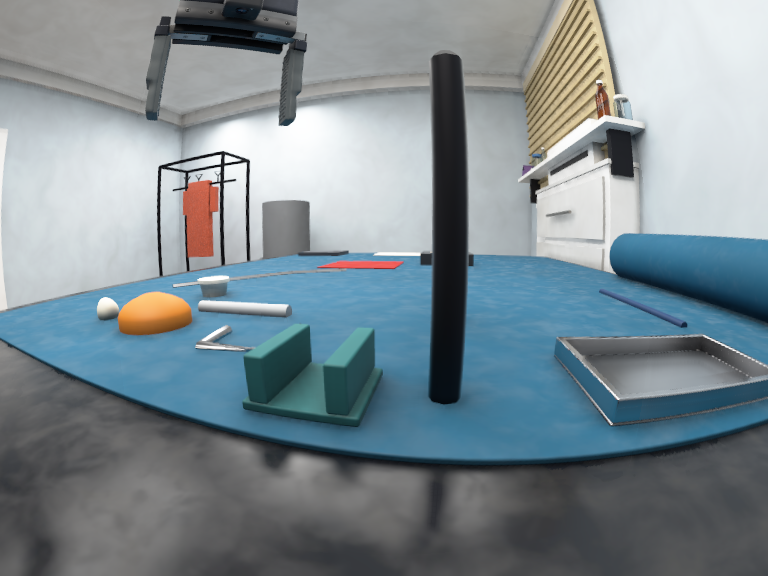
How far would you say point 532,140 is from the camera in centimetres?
282.0

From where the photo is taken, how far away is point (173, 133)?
144.46 inches

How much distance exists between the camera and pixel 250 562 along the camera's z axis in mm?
103

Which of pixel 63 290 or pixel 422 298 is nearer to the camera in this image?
pixel 422 298

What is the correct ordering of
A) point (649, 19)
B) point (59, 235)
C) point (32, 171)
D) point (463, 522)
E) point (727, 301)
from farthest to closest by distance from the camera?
point (59, 235) > point (32, 171) > point (649, 19) > point (727, 301) > point (463, 522)

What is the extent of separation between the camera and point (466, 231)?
228 mm

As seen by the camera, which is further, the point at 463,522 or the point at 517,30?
the point at 517,30

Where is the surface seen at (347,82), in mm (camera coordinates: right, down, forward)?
(-405, -2278, 3283)

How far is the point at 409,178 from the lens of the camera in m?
3.453

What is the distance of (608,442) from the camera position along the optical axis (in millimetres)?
169

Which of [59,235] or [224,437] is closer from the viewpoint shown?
[224,437]

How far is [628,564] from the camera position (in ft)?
0.273

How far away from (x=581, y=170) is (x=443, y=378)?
1792 millimetres

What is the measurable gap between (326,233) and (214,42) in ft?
11.565

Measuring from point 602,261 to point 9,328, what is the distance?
198.7 centimetres

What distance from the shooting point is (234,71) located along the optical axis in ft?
9.168

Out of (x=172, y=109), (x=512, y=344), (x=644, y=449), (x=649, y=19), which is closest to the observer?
(x=644, y=449)

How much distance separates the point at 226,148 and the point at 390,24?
102.73 inches

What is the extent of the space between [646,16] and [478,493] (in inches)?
70.64

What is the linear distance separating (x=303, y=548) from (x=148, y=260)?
4.488 m

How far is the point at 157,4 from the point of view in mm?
1433

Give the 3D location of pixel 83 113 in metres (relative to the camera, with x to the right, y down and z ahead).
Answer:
(-3.119, -1.811, 2.205)

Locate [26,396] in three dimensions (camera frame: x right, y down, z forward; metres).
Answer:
(-0.342, 0.104, 0.183)
